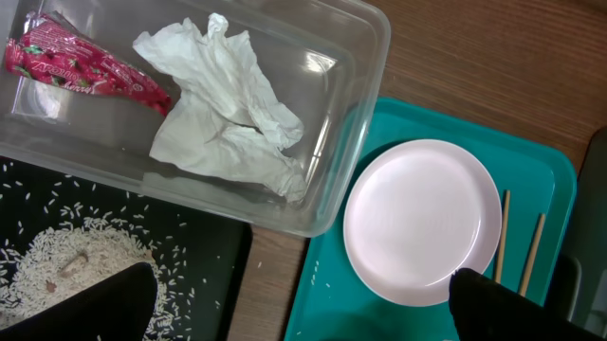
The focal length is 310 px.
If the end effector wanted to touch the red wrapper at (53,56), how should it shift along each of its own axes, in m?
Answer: Left 0.224 metres, up 0.045 metres and forward 0.218 metres.
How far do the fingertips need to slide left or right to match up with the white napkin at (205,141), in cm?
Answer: Left 9.5 centimetres.
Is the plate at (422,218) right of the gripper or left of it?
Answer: Right.
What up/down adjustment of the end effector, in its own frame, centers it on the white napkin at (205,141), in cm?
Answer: Down 3.2 centimetres.
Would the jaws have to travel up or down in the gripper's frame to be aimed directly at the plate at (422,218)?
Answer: Down.
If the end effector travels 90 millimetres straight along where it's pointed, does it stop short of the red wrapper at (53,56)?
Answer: Yes.
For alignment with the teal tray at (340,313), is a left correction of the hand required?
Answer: No.
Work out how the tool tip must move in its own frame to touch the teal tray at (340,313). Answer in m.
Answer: Right 0.041 metres, down 0.230 metres and forward 0.176 metres.
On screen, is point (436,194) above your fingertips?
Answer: Yes.
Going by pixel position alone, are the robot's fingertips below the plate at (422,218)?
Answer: Yes.
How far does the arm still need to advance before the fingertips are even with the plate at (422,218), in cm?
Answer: 22.7 centimetres.
